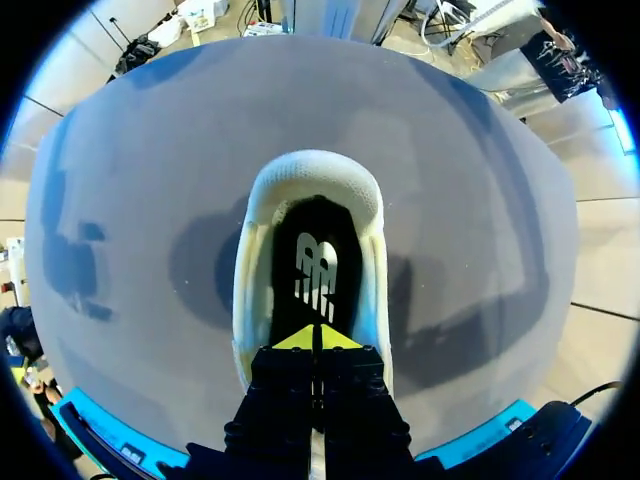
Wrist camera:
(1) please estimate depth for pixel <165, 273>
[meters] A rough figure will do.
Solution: 0.16 meters.
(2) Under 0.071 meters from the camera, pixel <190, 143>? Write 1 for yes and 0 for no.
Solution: 0
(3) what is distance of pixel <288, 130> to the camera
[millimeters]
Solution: 172 millimeters.
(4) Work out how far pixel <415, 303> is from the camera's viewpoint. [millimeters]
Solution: 188 millimeters.
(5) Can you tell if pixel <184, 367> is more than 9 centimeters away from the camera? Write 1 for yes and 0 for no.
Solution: 1
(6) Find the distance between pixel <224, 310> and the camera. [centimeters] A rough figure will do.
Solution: 17 centimeters.
